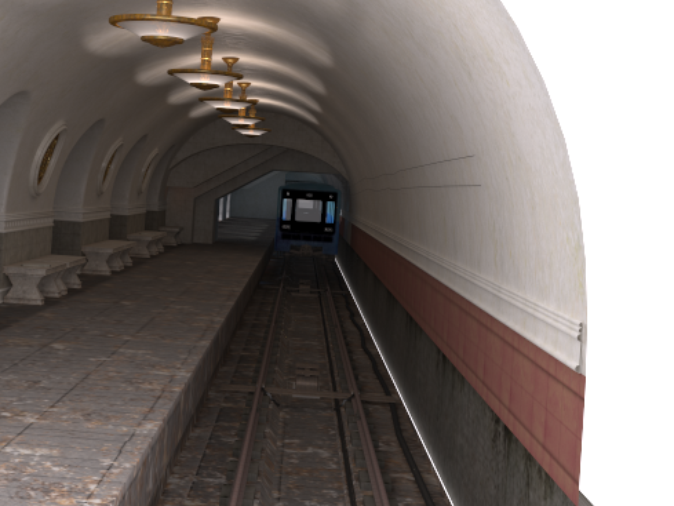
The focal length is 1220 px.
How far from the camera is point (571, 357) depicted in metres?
6.70

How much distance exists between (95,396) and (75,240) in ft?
42.2

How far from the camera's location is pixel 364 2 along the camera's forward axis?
10.1 meters

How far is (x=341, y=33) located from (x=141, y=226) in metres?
19.1

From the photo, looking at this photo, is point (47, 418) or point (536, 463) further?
point (47, 418)

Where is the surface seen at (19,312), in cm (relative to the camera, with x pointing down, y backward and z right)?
(78, -1570, -412)

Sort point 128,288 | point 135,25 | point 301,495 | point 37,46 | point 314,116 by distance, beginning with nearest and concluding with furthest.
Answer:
point 135,25 → point 301,495 → point 37,46 → point 128,288 → point 314,116

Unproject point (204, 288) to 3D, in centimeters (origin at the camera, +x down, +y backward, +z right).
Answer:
(63, -2127, -231)

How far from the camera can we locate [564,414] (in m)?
6.88

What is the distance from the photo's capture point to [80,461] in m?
7.80

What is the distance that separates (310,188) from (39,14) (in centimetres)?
2924

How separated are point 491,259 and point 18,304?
9070mm

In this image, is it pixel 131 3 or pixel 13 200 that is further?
pixel 13 200

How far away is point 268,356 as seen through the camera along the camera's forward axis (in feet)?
65.8

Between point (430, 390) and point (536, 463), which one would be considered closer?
point (536, 463)

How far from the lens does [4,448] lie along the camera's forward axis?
7.97 meters

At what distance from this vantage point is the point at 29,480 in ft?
23.6

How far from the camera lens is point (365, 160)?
23785mm

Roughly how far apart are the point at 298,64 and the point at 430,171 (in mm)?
6400

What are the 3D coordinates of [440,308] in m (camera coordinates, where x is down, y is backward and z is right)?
(0.57, -12.88, 1.06)

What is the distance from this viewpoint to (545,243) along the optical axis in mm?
7415

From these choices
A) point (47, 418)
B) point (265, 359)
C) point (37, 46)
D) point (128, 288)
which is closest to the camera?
point (47, 418)

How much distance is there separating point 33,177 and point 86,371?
277 inches
